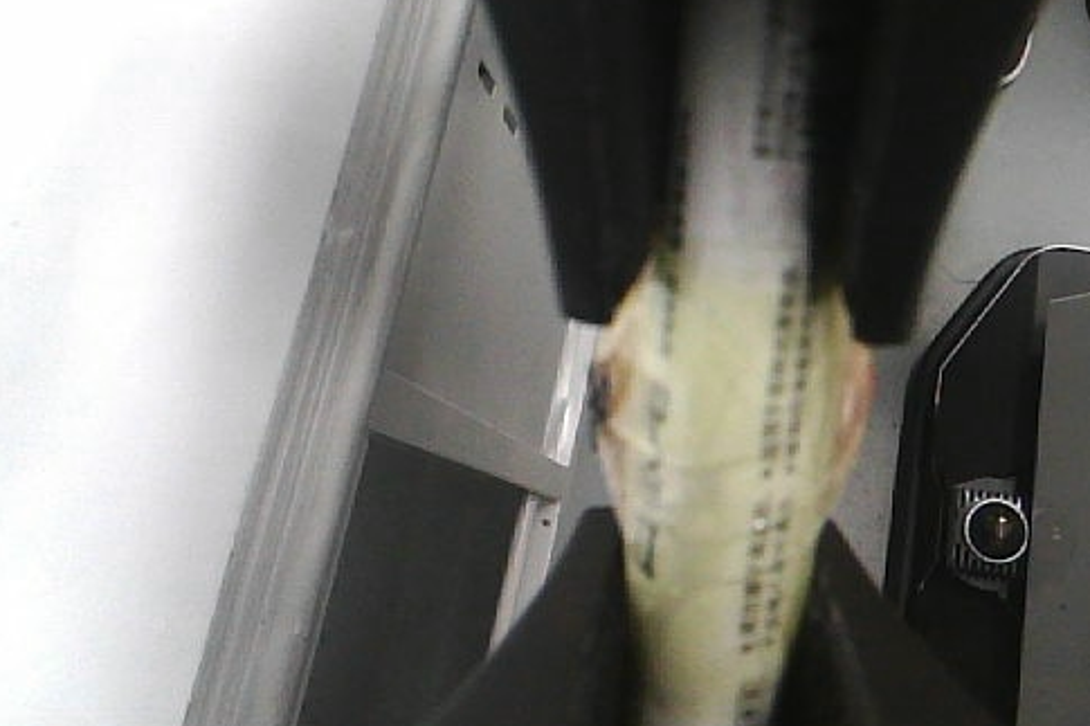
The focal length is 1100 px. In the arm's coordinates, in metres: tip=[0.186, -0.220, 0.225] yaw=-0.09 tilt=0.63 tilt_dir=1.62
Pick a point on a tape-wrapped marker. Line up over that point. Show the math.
Tape-wrapped marker: pixel (731, 531)
Where the gripper would land: (707, 598)
Offset right in the picture ≈ 0.003 m
Offset up in the picture ≈ 0.006 m
Picture right, in the arm's axes = (cos(yaw), sin(yaw)) = (cos(-0.09), sin(-0.09)) = (0.996, -0.090)
Picture up, in the arm's axes = (-sin(yaw), cos(yaw)) = (0.090, 0.996)
Move = offset right × picture right + offset up × picture up = 0.003 × (0.996, -0.090) + 0.006 × (0.090, 0.996) = (0.004, 0.006) m
New position = tip + move = (0.186, -0.220) + (0.004, 0.006) = (0.190, -0.214) m
Distance to move = √(0.004² + 0.006²) = 0.007 m
Already lined up (within 0.02 m)? 0.007 < 0.02, so yes
